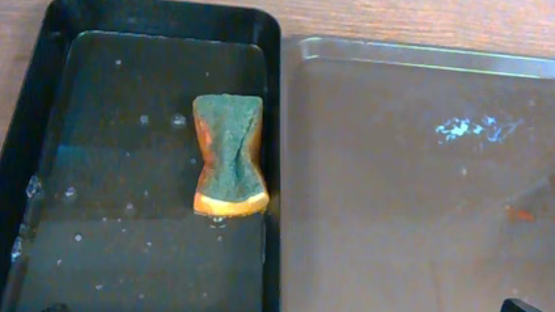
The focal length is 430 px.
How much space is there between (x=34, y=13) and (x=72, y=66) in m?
0.070

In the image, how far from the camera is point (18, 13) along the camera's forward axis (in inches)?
15.09

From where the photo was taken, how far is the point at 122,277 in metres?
0.289

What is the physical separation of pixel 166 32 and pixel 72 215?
180mm

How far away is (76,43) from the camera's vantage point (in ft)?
1.231

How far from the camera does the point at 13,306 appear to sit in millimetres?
274

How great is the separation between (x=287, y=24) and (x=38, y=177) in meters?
0.256

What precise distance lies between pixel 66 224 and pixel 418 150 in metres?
0.286

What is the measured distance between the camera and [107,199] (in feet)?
1.028

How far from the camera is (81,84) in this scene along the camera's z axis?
0.357 metres

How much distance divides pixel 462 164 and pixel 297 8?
0.717 ft

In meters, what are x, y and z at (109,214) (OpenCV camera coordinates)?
(-0.122, 0.042, 0.309)

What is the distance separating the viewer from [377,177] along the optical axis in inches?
13.81

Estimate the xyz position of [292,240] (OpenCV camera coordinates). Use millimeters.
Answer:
(11, 64, 317)

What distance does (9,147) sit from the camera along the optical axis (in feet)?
0.963

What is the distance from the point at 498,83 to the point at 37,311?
1.434 feet

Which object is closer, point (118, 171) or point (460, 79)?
point (118, 171)

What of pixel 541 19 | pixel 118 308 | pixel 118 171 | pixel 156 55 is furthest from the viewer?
pixel 541 19

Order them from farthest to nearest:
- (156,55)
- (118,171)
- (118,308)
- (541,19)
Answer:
(541,19) → (156,55) → (118,171) → (118,308)

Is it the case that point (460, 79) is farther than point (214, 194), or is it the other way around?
point (460, 79)

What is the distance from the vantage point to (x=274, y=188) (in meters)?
0.311

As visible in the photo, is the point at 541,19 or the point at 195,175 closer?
the point at 195,175

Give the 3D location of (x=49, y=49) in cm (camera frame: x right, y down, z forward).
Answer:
(-18.3, -8.5, 34.7)
